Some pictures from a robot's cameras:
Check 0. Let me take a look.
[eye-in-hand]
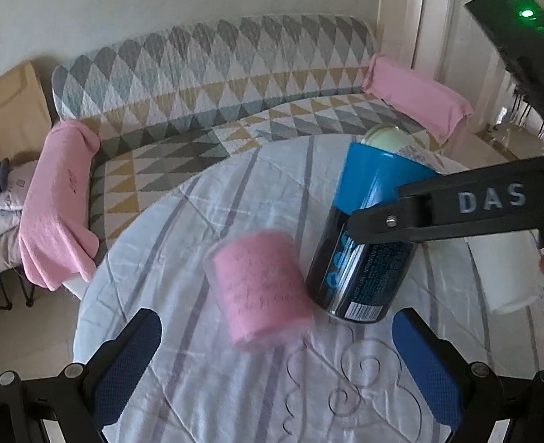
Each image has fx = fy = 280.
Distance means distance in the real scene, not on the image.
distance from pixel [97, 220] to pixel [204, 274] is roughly 67.7 cm
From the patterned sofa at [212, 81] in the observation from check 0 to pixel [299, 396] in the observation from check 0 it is 112.6 cm.
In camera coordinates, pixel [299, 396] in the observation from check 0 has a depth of 15.8 cm.
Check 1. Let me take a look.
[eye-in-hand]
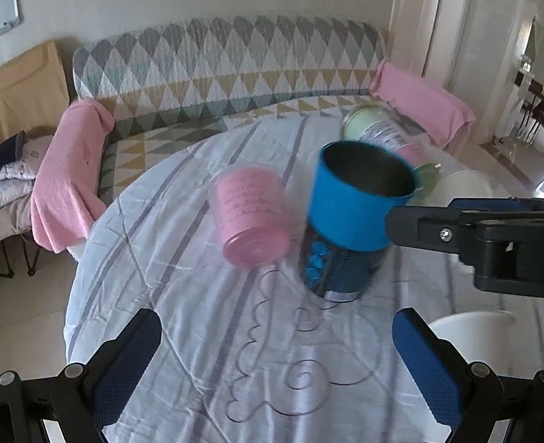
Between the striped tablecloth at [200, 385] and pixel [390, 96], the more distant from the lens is pixel [390, 96].
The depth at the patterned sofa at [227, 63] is 104.6 cm.
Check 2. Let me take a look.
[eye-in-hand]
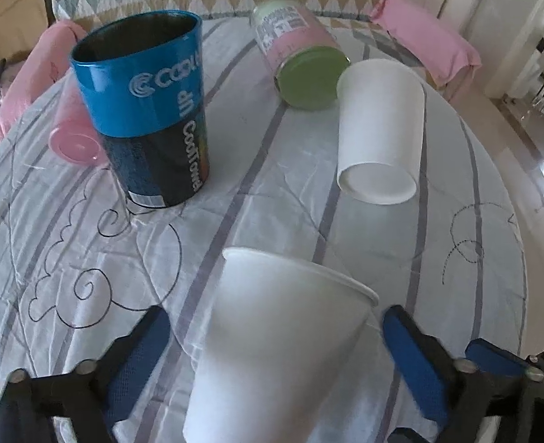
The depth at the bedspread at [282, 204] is 17.9 cm.
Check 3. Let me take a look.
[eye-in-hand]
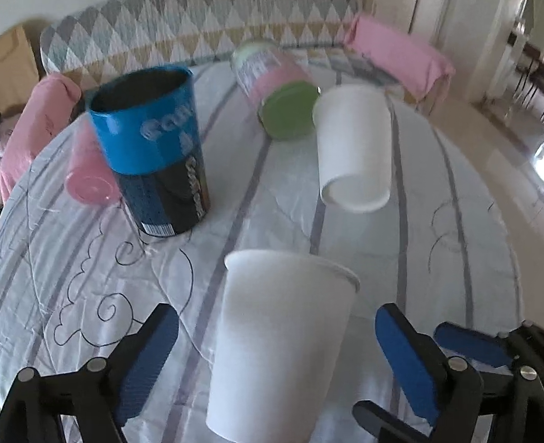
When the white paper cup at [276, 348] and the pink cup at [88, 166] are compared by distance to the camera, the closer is the white paper cup.
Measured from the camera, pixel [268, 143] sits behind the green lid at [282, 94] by 3.8 cm.
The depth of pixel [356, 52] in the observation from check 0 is 121.4 cm.
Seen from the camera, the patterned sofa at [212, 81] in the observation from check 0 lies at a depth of 101.5 cm.
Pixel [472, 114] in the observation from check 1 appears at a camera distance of 99.4 cm.
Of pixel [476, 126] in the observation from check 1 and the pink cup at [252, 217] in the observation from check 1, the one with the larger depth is pixel [476, 126] in the observation from check 1.
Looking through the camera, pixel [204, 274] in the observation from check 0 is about 22.2 cm away.
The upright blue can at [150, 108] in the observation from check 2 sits 10.6 cm from the camera.
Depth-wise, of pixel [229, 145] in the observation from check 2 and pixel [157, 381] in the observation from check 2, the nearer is pixel [157, 381] in the observation from check 2.
